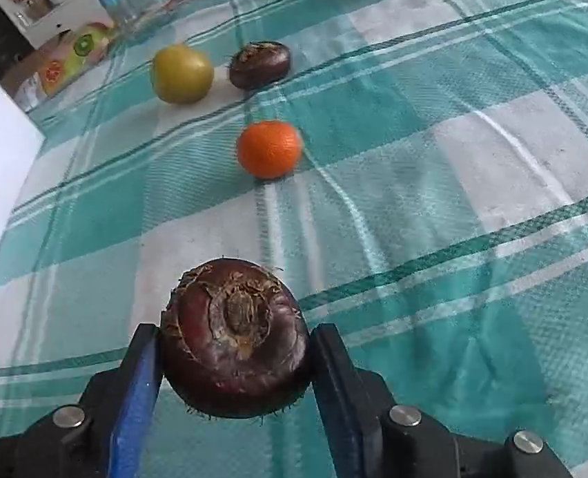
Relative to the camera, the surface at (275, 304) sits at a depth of five inches.
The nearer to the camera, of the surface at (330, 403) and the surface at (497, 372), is the surface at (330, 403).
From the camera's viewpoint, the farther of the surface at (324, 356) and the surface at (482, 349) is the surface at (482, 349).
